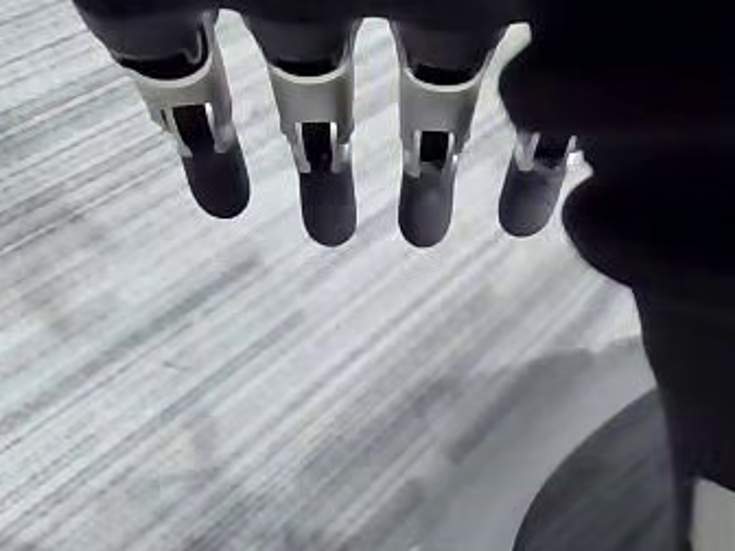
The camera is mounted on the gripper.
Q1. depth check: the surface at (x=311, y=25) vs the surface at (x=239, y=407), which is farther
Format: JSON
A1. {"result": "surface at (x=239, y=407)"}

Q2. How long would a straight line from the surface at (x=434, y=73) to the surface at (x=121, y=482) be in metres? No need to be exact. Format: JSON
A2. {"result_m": 0.57}

Q3. Can you tell me whether the surface at (x=158, y=460) or the surface at (x=436, y=162) is closer to the camera? Format: JSON
A3. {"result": "surface at (x=436, y=162)"}

Q4. How far is the surface at (x=44, y=215) located from the surface at (x=311, y=25) in metres? No need to be exact. Format: JSON
A4. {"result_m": 0.61}

Q5. depth check: the surface at (x=44, y=215) vs the surface at (x=434, y=73), which is farther
Format: JSON
A5. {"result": "surface at (x=44, y=215)"}

Q6. the depth at the surface at (x=121, y=482) in metres? No need to be exact. Format: JSON
A6. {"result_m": 0.59}

